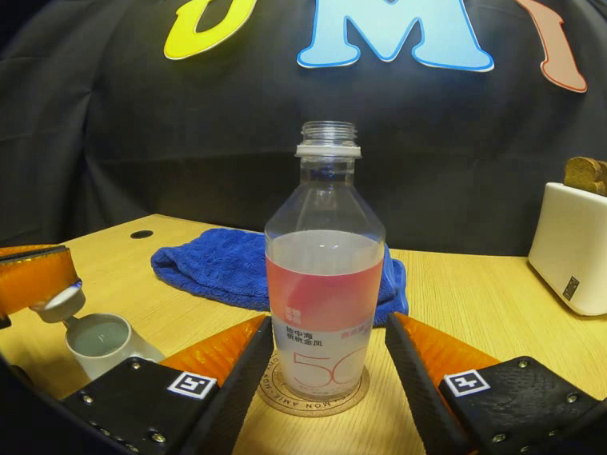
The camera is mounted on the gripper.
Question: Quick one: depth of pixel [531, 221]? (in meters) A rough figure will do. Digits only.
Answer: 0.32

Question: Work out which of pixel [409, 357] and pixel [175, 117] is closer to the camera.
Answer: pixel [409, 357]

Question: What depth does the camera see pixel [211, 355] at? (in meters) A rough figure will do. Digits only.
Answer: 0.10

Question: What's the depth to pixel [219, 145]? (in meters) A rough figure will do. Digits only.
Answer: 0.51

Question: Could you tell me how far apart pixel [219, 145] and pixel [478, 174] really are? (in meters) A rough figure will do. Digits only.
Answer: 0.51

